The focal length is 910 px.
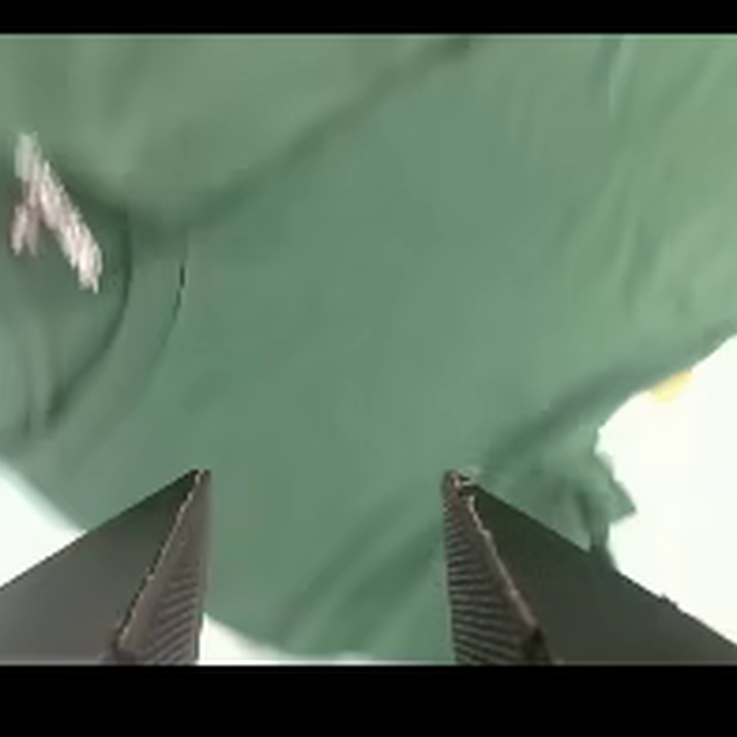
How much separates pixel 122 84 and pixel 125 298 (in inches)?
3.14

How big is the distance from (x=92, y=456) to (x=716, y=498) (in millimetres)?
418

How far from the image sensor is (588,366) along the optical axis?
496 mm

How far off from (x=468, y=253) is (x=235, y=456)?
147mm

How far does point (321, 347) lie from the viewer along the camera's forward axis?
40.0cm

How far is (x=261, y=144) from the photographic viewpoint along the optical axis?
362 millimetres

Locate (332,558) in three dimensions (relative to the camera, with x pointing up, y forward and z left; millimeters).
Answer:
(-91, 432, 17)

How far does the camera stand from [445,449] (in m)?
0.45

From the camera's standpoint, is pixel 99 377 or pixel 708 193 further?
pixel 708 193

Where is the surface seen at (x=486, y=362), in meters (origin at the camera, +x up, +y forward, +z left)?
(0.003, 0.456, -0.059)

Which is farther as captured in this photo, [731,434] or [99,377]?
[731,434]

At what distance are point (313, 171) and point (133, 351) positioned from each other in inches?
4.18

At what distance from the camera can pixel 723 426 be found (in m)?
0.58

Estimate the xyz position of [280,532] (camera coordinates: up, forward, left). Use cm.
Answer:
(-7.5, 41.1, 4.0)

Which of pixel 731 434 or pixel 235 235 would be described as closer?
pixel 235 235

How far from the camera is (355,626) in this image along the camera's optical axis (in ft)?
1.47

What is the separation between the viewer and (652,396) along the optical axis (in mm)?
535

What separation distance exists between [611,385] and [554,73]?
17.5cm

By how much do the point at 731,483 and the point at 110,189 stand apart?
0.45 m

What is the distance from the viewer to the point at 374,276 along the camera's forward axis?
0.41 meters

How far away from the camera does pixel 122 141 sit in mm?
332
